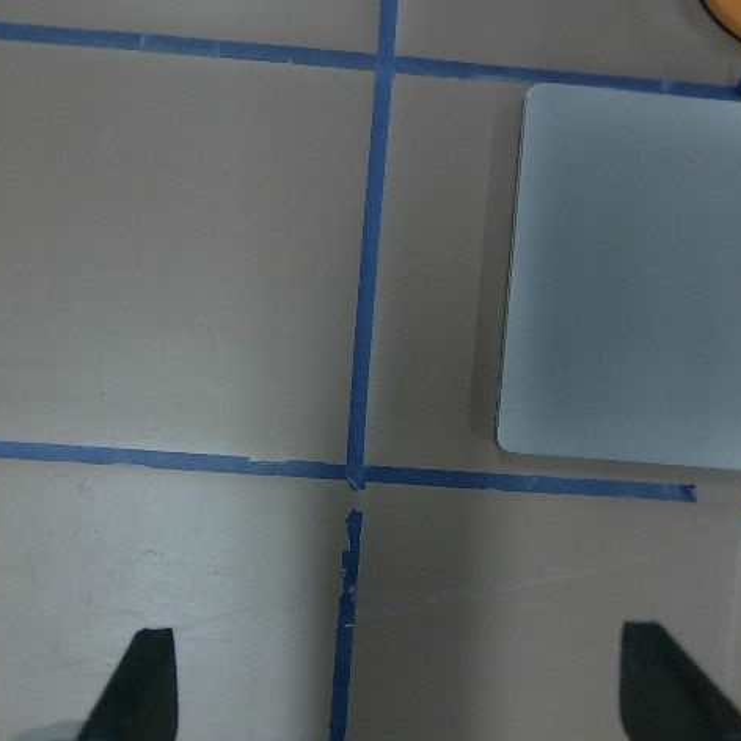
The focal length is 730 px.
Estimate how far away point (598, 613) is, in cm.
44.1
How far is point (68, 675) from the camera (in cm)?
43.2
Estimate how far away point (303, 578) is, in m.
0.435
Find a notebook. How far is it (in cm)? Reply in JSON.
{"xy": [669, 325], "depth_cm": 42.6}
